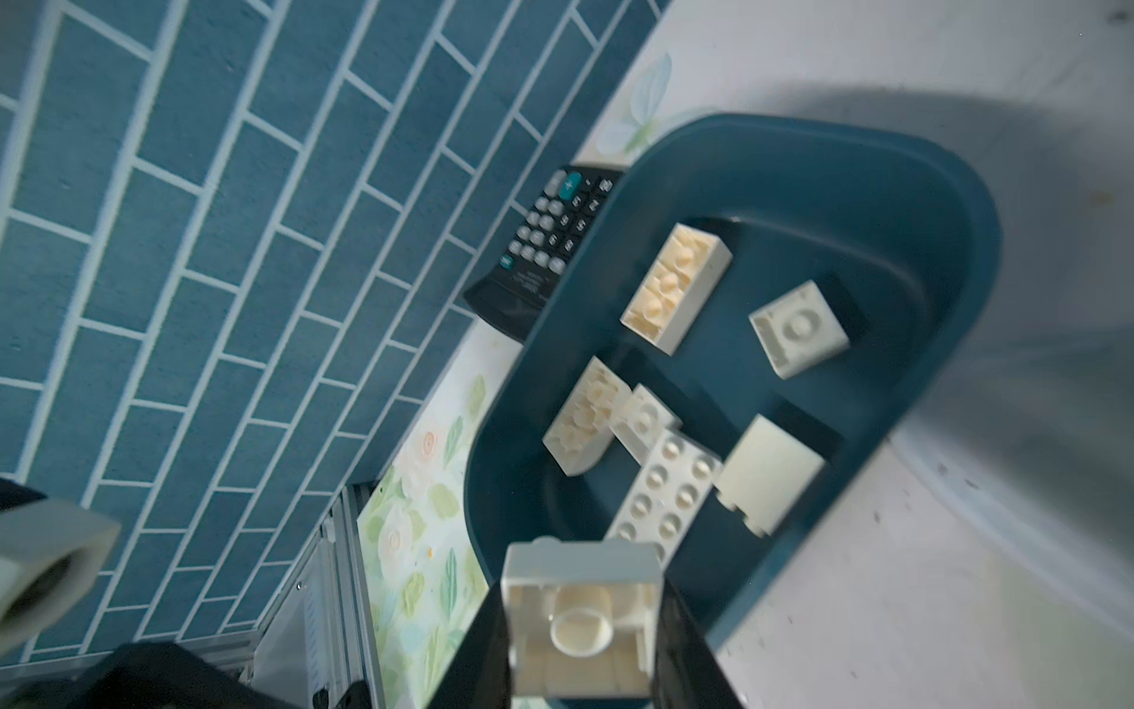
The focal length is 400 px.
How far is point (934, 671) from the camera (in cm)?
14.3
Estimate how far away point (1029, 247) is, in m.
0.154
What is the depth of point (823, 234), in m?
0.198
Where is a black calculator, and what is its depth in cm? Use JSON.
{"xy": [510, 296], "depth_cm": 32.6}
